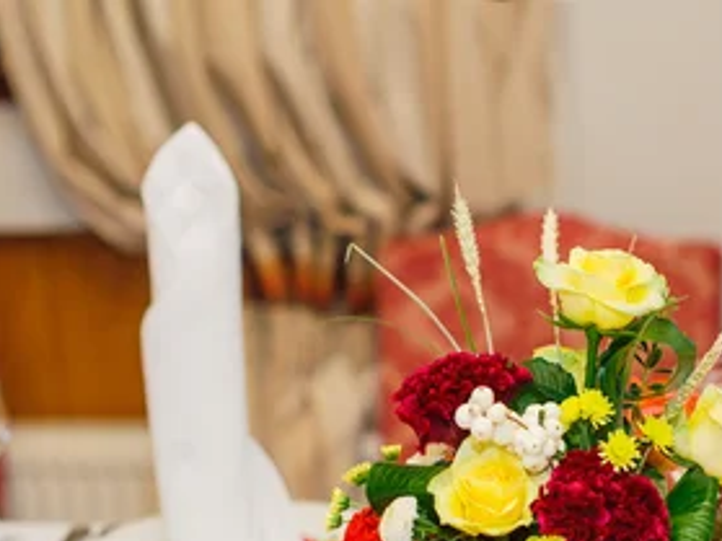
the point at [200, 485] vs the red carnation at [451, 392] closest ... red carnation at [451, 392]
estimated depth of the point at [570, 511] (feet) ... 5.3
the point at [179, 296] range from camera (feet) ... 6.5
